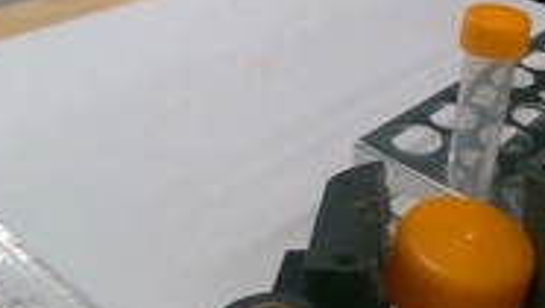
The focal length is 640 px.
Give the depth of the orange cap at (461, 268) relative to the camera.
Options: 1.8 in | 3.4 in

3.4 in

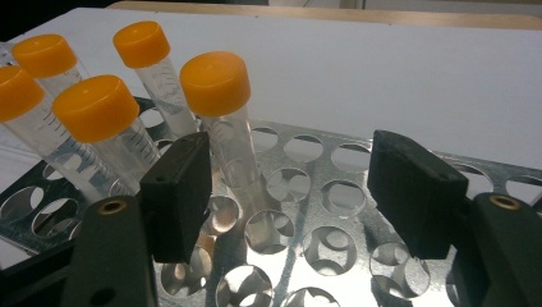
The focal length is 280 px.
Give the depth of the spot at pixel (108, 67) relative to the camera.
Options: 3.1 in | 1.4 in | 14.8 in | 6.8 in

14.8 in

